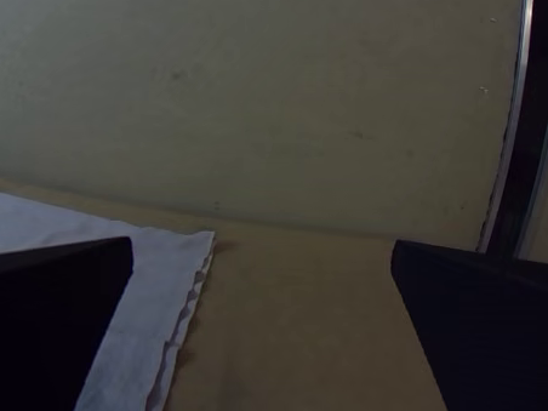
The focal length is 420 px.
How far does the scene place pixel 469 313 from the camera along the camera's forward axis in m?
0.075

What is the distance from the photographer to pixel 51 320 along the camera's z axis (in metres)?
0.070

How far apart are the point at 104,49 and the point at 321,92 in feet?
1.010

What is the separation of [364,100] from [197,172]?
251mm

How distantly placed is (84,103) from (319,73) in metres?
0.334

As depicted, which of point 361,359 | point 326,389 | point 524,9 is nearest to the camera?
point 326,389

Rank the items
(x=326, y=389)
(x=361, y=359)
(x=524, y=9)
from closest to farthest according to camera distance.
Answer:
(x=326, y=389) → (x=361, y=359) → (x=524, y=9)

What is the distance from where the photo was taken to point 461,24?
514 millimetres

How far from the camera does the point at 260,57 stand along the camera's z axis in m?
0.525

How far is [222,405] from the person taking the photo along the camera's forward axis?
0.252 meters

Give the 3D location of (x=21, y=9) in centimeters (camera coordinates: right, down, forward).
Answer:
(-38.2, -28.2, 49.0)

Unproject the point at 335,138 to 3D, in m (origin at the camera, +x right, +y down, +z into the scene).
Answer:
(0.084, -0.090, 0.559)

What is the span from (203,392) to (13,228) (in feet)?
0.989

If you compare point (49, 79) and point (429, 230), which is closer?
point (49, 79)

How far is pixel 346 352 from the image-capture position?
0.328 m

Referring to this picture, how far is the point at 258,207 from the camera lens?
0.586 m

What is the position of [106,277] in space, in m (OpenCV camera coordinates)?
(-0.039, 0.018, 0.092)

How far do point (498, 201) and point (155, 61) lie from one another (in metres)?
0.552

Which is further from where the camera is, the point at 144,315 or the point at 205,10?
the point at 205,10

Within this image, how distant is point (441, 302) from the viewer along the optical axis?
3.36 inches

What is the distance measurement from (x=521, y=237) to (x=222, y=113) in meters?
0.516

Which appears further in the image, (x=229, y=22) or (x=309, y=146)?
(x=309, y=146)

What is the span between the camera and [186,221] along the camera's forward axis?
1.780 feet
